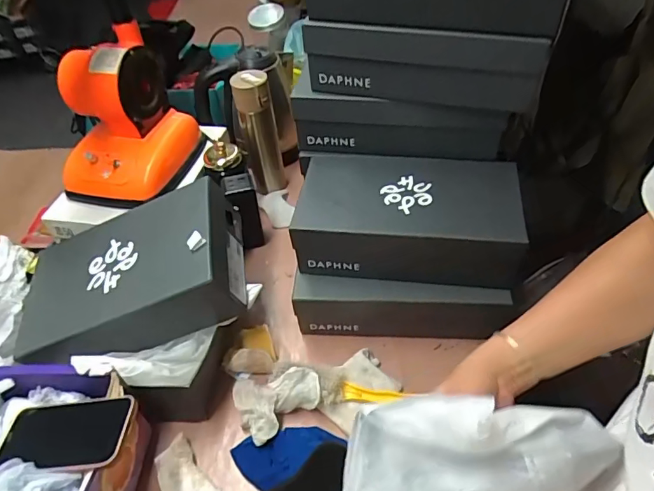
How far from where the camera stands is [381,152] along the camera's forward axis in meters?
0.719

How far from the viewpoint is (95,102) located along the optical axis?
758 millimetres

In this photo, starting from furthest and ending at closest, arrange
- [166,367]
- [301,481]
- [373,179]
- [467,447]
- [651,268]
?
[373,179] > [166,367] > [301,481] > [651,268] > [467,447]

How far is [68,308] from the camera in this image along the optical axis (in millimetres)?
624

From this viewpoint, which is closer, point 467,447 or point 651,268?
point 467,447

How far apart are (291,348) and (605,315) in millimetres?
441

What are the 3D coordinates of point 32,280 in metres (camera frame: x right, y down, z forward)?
(-0.425, 0.051, 0.696)

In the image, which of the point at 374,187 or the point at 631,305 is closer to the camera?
the point at 631,305

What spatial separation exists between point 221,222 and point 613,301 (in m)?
0.470

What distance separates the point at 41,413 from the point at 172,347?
163 millimetres

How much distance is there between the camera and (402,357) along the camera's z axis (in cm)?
69.7

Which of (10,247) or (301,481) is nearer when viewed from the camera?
(301,481)

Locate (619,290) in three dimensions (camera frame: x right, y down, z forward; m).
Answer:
(0.259, 0.040, 0.426)

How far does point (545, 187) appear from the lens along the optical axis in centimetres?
101.6

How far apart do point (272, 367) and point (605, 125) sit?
81.2 centimetres

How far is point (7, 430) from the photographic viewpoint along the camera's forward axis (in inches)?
20.82

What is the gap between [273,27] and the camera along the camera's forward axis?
45.78 inches

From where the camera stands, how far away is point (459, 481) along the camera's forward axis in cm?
35.7

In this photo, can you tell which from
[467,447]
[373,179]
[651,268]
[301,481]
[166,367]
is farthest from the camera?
[373,179]

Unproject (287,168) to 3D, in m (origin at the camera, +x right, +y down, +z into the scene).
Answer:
(-0.083, -0.163, 1.018)

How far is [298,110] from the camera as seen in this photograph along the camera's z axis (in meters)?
0.683

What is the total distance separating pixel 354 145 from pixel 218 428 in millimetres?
448

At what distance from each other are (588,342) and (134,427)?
1.670ft
